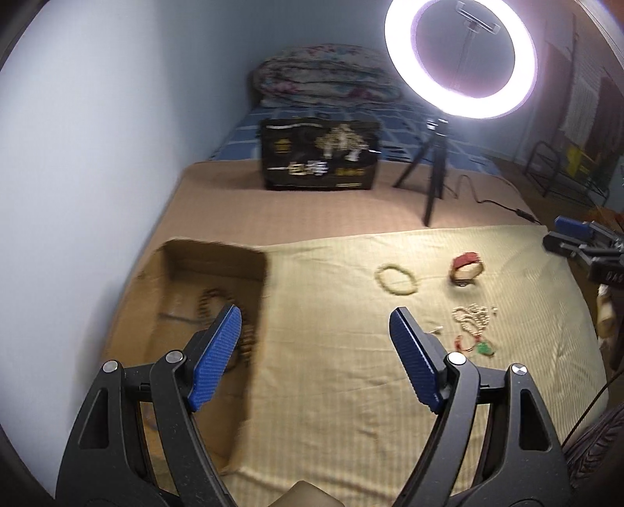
Can you see a cardboard box? Answer: Yes.
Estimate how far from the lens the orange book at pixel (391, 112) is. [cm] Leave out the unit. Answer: No orange book visible.
How far back from the spot at pixel (139, 155) is the spot at pixel (242, 188) along the optical axis (cm)? Leave out the unit. Answer: 14.6
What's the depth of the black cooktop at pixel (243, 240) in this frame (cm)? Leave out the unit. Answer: Black cooktop not visible.
Guess how far the striped cloth at pixel (332, 390) is from the lens. [cm] Leave out the unit. Answer: 23.4
